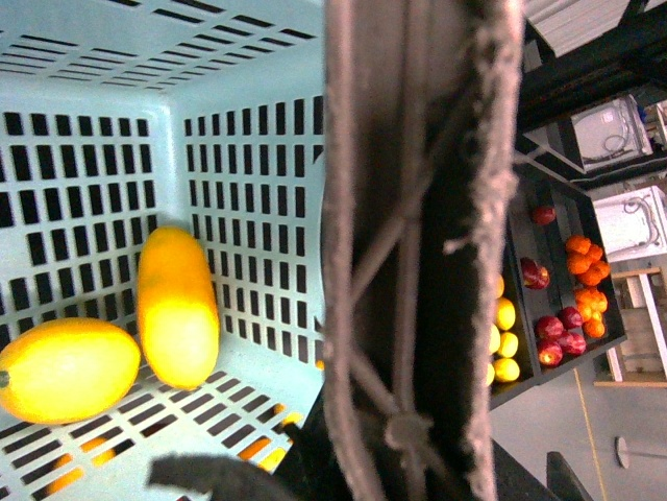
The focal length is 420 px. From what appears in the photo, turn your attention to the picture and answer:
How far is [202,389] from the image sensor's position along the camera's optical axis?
0.29m

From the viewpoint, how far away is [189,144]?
31.5 cm

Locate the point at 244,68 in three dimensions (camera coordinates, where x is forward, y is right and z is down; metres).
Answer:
(0.251, -0.054, -0.114)

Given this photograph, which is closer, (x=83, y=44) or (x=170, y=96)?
(x=83, y=44)

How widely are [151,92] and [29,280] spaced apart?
5.82 inches

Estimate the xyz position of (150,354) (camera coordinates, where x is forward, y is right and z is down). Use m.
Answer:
(0.276, -0.122, 0.065)

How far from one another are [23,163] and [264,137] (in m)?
0.15

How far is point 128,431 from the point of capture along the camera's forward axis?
0.836ft

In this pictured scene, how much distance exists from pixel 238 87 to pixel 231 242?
107 millimetres

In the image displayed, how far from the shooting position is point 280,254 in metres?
0.28

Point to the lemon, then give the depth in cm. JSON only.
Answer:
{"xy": [65, 368], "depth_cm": 23.3}

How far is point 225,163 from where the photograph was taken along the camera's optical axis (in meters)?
0.29

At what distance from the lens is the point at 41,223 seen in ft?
0.85

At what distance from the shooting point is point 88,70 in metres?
0.23

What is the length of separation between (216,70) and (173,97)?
0.207 feet

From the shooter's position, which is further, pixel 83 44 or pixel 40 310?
pixel 40 310

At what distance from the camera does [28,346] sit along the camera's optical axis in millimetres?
228

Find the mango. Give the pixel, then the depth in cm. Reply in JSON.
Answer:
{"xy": [177, 306], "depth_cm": 27.9}
